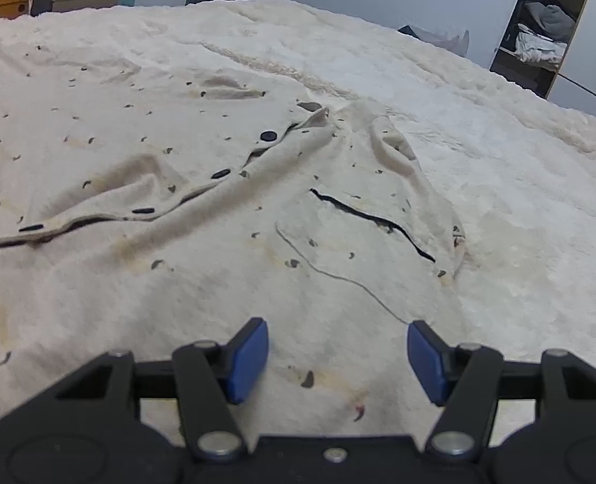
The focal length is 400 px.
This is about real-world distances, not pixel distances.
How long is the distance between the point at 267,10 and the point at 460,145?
874 mm

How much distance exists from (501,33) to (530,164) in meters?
1.67

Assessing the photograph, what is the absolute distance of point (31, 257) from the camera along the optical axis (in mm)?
170

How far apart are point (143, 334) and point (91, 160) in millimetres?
181

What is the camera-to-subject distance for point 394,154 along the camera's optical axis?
0.40 metres

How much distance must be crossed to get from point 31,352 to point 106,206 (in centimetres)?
11.9

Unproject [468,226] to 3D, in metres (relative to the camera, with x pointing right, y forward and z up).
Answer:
(0.165, 0.363, 0.015)

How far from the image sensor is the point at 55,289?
158mm

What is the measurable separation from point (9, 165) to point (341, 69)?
60.9cm

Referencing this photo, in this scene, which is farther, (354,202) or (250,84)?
(250,84)

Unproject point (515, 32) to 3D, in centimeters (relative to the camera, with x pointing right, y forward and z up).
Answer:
(112.9, 167.2, 112.6)

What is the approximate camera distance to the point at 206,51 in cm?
59.9

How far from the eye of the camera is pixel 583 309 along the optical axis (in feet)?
0.95

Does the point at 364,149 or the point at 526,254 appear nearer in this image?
the point at 526,254

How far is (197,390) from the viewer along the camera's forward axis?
0.07m

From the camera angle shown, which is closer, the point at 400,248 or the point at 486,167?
the point at 400,248

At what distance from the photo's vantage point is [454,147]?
53.5cm

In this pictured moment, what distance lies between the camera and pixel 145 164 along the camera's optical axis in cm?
28.5

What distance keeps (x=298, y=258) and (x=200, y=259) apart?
2.31 inches

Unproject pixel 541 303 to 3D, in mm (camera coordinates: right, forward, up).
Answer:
(204, 288, -53)

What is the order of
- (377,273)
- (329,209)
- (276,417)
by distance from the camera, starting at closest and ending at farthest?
1. (276,417)
2. (377,273)
3. (329,209)

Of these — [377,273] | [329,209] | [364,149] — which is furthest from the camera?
[364,149]

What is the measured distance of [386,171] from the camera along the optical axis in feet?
1.28
